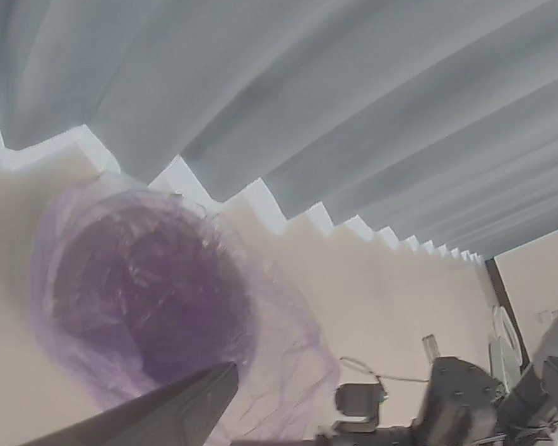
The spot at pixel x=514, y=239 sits 1762 mm from the camera.
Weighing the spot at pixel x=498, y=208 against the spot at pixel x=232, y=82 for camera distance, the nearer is the spot at pixel x=232, y=82.
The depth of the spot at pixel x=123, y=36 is 382 mm.
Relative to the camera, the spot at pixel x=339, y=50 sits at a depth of 399 mm.
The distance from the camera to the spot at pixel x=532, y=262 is 1906 mm.
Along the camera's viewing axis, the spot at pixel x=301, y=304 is 759 mm out.
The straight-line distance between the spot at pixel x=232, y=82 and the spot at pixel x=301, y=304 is 524 mm.
